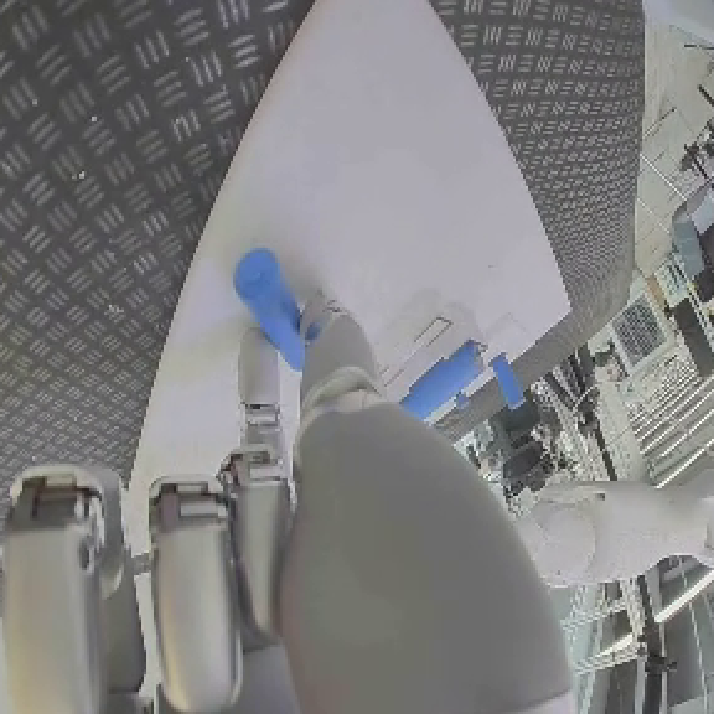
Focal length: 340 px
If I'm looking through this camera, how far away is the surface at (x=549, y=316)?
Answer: From the viewpoint of this photo, the surface at (x=549, y=316) is 312 mm away.
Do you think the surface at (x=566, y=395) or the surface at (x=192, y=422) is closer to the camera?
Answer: In the depth comparison of the surface at (x=566, y=395) and the surface at (x=192, y=422), the closer one is the surface at (x=192, y=422).
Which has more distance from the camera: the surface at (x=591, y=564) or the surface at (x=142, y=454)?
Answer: Between the surface at (x=142, y=454) and the surface at (x=591, y=564), the more distant from the lens is the surface at (x=591, y=564).
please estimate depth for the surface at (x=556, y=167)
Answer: By my estimate, the surface at (x=556, y=167) is 142 mm from the camera.
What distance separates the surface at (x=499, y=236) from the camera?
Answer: The surface at (x=499, y=236) has a depth from the camera of 162 mm.
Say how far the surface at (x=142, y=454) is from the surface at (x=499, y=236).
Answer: distance from the surface at (x=142, y=454) to the surface at (x=499, y=236) is roughly 207 mm
